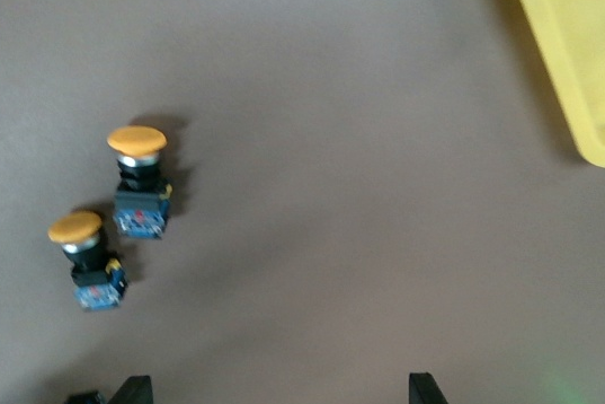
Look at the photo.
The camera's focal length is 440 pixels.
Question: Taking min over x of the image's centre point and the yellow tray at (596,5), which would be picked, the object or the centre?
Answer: the centre

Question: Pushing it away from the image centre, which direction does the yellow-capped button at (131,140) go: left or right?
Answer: left

